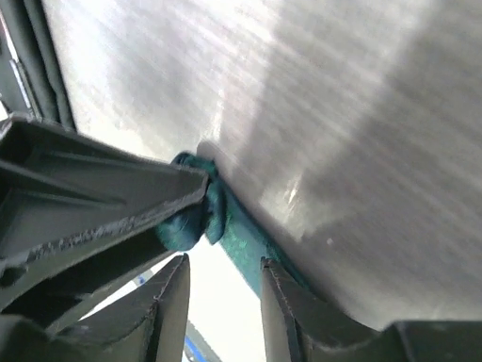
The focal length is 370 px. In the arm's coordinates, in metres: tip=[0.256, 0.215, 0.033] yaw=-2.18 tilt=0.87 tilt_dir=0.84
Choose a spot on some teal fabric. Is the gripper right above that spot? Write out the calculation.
Teal fabric: pixel (220, 217)
Where the gripper would land: (259, 241)
Error right in the image: about -0.021 m
Error up in the image: about 0.001 m
Image right, in the arm's axes = (cos(yaw), sin(yaw)) = (cos(-2.18), sin(-2.18)) = (-0.572, -0.820)
Image up, in the arm's axes = (-sin(yaw), cos(yaw)) = (0.820, -0.572)
Move = error right * image right + error up * image up = -0.021 * (-0.572, -0.820) + 0.001 * (0.820, -0.572) = (0.013, 0.017) m
Target = tip + move = (0.256, 0.215) + (0.013, 0.017) = (0.269, 0.232) m
Distance to move = sqrt(0.013^2 + 0.017^2) = 0.021 m
Lined up (within 0.02 m)? 0.021 >= 0.02, so no
